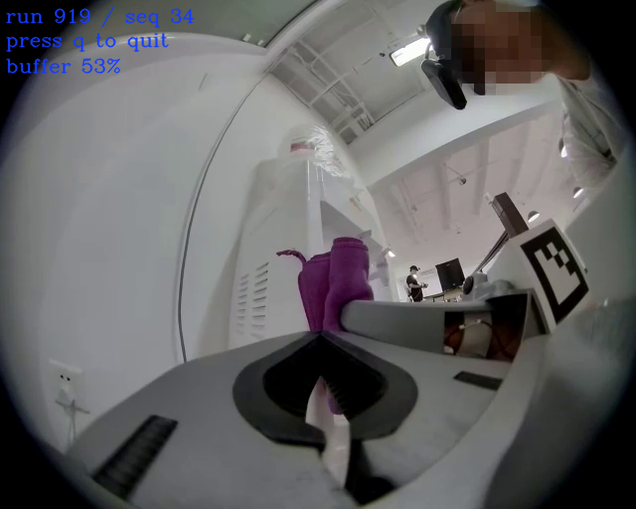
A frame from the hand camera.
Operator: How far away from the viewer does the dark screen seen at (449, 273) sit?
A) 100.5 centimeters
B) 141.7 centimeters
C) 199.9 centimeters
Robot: C
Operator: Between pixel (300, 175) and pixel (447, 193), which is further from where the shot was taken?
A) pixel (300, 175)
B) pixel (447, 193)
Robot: B
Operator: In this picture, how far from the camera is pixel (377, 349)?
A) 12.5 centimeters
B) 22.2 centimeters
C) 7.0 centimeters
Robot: C
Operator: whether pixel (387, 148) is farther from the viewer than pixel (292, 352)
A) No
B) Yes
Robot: B
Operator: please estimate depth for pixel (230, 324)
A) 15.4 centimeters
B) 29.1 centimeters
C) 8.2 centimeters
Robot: B
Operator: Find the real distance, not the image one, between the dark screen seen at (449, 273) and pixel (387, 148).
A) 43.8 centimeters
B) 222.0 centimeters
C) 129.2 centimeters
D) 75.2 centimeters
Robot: B
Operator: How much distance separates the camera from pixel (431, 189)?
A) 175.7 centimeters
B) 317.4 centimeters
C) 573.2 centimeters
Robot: B
